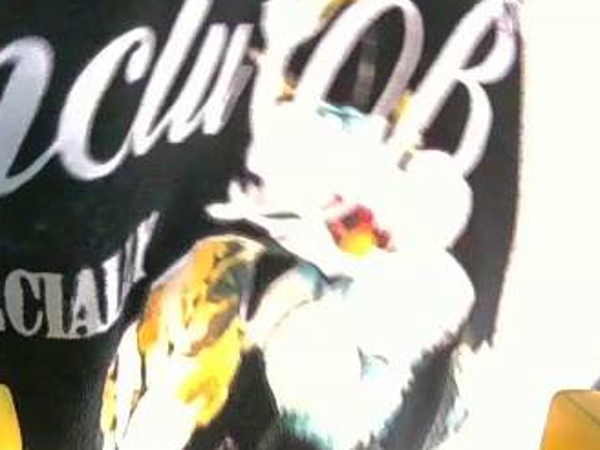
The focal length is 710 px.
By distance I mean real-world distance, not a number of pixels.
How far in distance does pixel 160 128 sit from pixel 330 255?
0.044 meters

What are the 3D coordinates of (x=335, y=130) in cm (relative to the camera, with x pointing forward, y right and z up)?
(13.0, 0.6, 1.7)

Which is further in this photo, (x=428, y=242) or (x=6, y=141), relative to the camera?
(x=428, y=242)

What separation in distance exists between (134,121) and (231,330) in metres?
0.041

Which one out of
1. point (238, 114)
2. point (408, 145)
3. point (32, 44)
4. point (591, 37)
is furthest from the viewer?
point (591, 37)

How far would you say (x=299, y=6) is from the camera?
121 millimetres

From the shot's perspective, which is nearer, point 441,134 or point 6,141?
point 6,141

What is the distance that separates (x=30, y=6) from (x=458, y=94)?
88 mm

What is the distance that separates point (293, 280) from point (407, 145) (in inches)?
1.39

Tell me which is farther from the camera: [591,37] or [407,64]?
[591,37]

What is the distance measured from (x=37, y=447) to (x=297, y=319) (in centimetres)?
5.0

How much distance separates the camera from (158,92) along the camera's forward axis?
10.5cm

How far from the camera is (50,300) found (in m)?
0.100

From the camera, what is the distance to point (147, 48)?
103 mm

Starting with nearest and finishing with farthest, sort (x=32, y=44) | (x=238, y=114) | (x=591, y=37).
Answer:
(x=32, y=44) < (x=238, y=114) < (x=591, y=37)

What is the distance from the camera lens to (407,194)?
0.141 meters

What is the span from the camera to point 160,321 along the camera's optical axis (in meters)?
0.116

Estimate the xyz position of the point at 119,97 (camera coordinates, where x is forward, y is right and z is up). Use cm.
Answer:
(10.1, -2.6, 1.8)

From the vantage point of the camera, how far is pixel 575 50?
0.772 feet

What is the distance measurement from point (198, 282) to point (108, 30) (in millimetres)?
44

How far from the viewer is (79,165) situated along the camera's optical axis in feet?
0.324

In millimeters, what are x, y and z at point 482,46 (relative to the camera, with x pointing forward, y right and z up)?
(143, 37, 36)

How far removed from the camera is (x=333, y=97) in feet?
0.421
